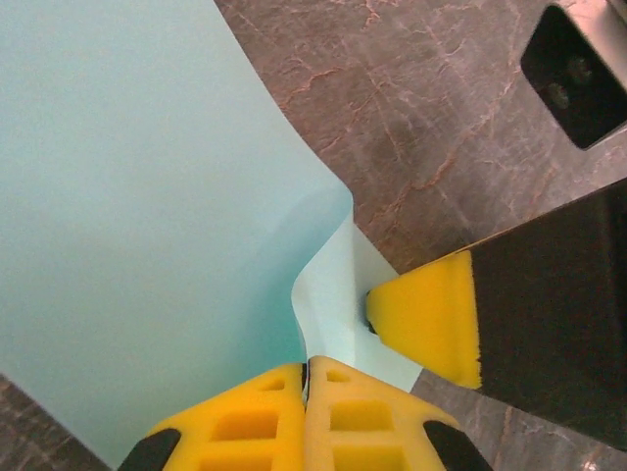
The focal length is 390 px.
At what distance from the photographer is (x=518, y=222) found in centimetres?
17.6

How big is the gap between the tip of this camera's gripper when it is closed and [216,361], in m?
0.027

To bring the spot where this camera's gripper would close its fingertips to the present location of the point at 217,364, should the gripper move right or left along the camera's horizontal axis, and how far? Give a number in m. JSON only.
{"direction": "left", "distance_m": 0.025}

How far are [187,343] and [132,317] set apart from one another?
15 millimetres

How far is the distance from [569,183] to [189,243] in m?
0.202

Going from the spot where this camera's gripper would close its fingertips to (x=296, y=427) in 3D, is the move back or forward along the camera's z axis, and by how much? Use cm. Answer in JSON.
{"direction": "back", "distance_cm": 3.0}

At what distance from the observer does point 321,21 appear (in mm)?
135

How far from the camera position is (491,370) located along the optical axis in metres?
0.092

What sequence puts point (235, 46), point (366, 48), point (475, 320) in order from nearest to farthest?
point (475, 320)
point (235, 46)
point (366, 48)

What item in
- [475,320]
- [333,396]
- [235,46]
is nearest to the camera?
[333,396]

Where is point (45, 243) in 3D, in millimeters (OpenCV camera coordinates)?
(-60, 2, 86)

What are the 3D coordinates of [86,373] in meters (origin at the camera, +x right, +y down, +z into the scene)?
(-0.051, 0.031, 0.087)

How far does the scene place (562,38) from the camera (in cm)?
11.3

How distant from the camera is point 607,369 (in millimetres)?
79

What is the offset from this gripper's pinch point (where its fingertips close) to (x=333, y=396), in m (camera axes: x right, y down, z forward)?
(0.003, -0.005, -0.022)

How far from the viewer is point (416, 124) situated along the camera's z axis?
0.152 meters

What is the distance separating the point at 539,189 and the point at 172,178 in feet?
0.568

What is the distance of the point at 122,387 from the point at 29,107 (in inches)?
2.70

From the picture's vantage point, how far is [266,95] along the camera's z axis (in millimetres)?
120

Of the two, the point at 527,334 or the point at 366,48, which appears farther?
the point at 366,48

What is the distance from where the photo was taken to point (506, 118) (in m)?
0.183

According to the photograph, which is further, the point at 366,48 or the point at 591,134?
the point at 366,48

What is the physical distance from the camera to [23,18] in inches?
3.55

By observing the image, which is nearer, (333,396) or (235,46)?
(333,396)

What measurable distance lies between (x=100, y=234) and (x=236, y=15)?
78 millimetres

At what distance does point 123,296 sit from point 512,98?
19.2 centimetres

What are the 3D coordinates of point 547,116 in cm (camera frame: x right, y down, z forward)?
(12.6, -6.3, 20.2)
